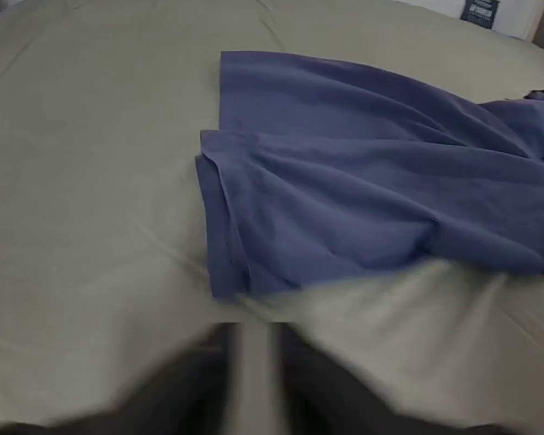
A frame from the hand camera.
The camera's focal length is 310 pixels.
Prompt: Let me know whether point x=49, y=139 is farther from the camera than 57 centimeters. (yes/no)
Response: no

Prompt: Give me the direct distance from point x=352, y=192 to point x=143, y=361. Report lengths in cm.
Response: 17.5 centimeters

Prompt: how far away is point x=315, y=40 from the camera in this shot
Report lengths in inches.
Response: 17.1 inches

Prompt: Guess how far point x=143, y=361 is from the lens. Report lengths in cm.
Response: 15.6 centimeters

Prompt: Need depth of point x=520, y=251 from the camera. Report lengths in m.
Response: 0.204 meters

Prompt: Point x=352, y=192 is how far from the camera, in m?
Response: 0.217 meters

